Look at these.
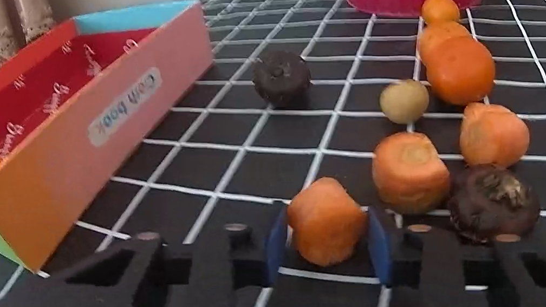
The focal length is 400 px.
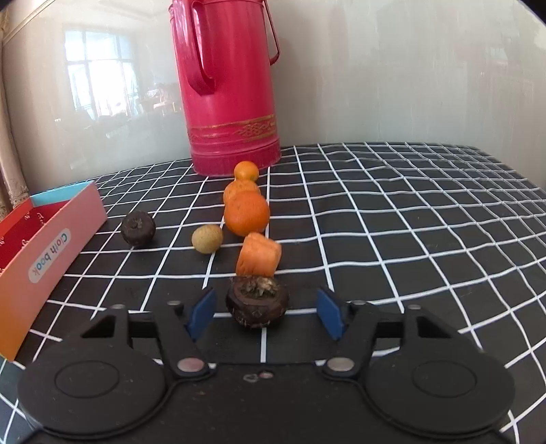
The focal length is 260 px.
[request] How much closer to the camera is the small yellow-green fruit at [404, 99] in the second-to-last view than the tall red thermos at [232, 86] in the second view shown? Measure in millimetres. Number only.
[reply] 78
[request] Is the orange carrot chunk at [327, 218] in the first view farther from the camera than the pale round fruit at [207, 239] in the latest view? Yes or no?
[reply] No
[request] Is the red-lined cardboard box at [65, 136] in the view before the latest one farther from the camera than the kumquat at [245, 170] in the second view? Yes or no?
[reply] No
